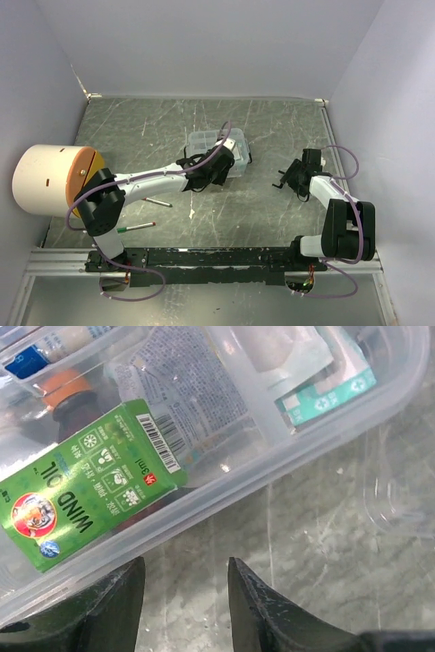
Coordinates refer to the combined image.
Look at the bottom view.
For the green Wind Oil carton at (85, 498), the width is 1.9 inches.
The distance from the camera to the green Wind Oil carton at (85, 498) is 6.6 inches.
